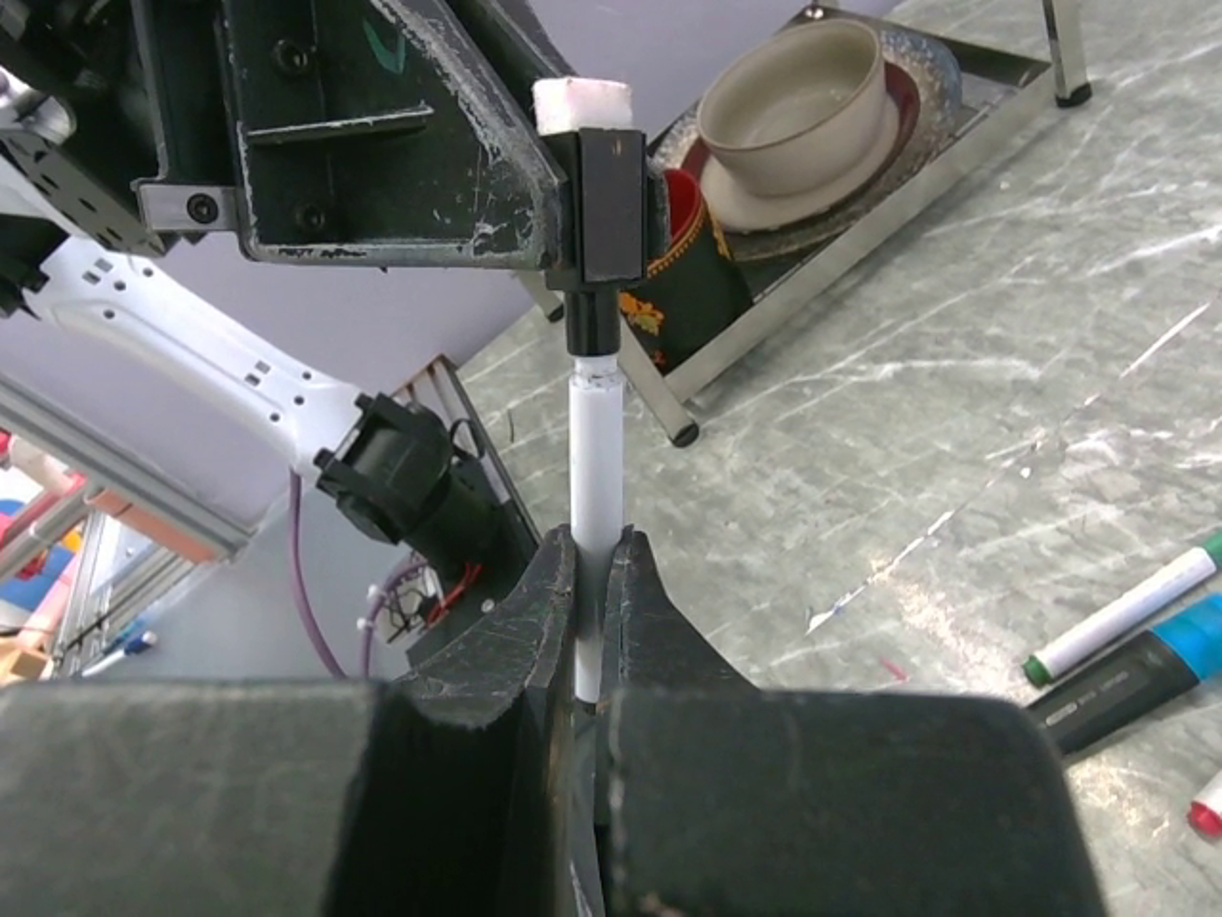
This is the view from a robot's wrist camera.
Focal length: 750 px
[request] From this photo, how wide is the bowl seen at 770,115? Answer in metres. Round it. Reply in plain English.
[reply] Measured across, the bowl seen at 770,115 comes to 0.13 m.
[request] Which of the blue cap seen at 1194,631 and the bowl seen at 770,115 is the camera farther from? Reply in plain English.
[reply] Of the blue cap seen at 1194,631 and the bowl seen at 770,115, the camera is farther from the bowl.
